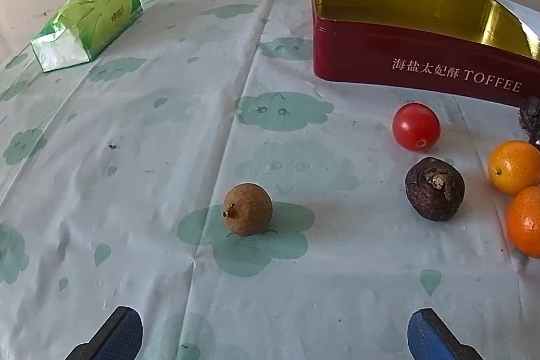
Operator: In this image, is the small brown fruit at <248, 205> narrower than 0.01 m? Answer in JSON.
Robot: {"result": false}
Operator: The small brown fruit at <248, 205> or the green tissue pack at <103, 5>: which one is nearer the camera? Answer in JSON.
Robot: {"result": "small brown fruit"}
